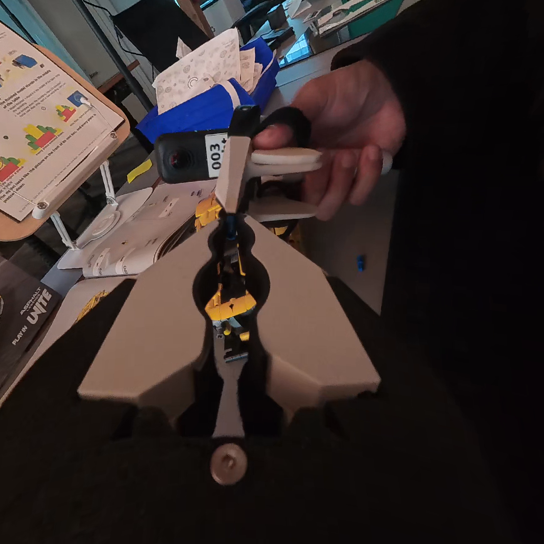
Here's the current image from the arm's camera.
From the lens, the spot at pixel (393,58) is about 24.2 cm away.
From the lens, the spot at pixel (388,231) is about 30.3 cm away.
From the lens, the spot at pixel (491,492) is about 5.8 cm away.
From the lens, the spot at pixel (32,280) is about 46.1 cm away.
